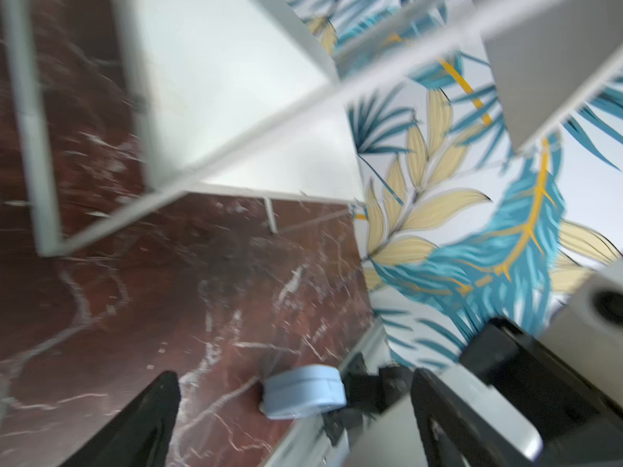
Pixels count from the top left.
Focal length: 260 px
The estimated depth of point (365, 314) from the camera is 71.7cm.
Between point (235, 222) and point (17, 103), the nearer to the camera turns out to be point (17, 103).
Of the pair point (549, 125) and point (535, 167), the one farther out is point (535, 167).
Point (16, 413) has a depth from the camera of 15.7cm.
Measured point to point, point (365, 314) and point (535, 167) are 50.1cm apart.
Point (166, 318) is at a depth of 25.4cm.
